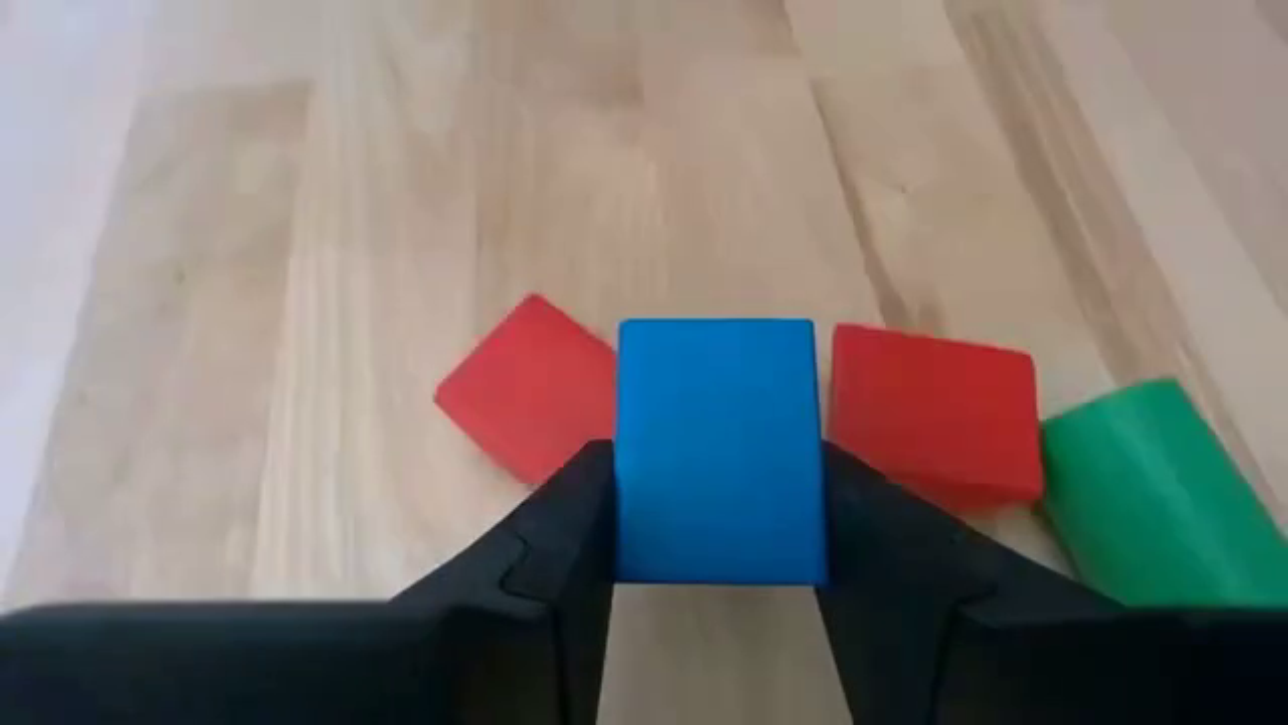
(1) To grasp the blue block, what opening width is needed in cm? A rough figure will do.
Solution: 3 cm.
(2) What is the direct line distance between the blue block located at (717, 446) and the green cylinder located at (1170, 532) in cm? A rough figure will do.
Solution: 8 cm.
